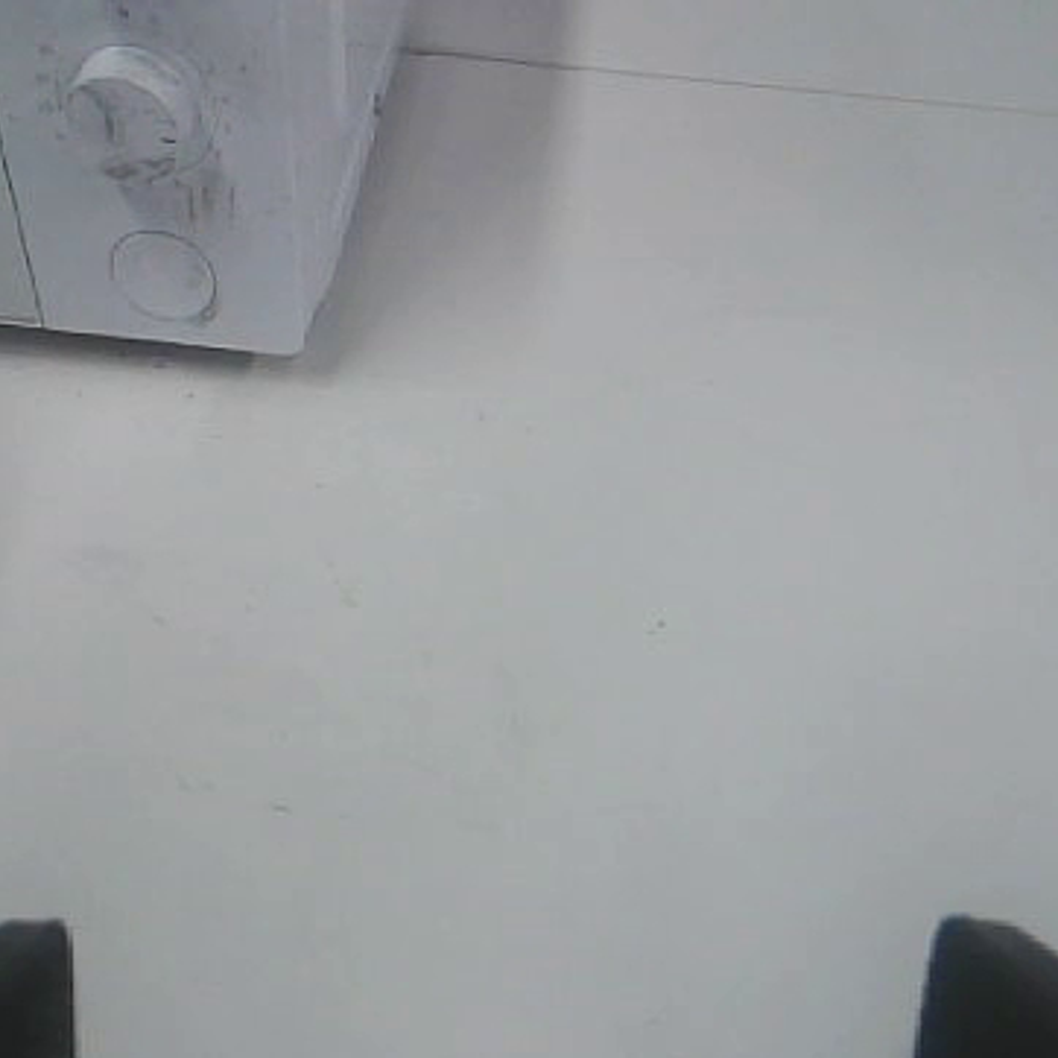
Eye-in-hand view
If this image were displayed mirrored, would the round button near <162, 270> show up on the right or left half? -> right
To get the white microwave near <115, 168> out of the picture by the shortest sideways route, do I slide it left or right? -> left
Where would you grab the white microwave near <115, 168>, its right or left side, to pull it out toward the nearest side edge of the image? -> left
